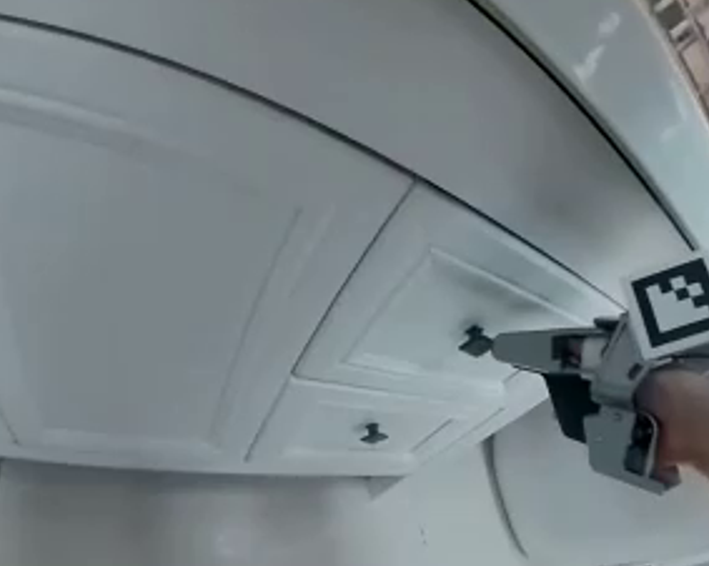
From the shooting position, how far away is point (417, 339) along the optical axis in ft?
1.17

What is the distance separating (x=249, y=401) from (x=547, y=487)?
0.74 metres

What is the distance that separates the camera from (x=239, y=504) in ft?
2.06

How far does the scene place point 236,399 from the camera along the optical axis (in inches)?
15.59

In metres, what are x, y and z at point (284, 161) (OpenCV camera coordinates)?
(-0.041, -0.069, 0.234)

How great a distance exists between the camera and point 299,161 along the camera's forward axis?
0.23 metres

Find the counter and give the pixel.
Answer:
[582, 31]

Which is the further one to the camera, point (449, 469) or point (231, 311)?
point (449, 469)

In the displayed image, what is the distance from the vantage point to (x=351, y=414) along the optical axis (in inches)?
17.46

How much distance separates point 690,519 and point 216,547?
34.79 inches

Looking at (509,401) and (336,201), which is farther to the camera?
(509,401)

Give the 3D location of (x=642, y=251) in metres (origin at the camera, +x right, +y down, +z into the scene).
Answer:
(0.246, -0.043, 0.277)

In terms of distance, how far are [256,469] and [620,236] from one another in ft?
1.79

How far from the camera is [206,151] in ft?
0.74

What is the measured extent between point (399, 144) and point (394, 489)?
0.76 m

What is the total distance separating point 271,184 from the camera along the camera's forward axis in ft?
0.80

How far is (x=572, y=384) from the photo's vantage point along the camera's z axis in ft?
0.79

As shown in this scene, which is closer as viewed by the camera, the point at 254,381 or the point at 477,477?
the point at 254,381
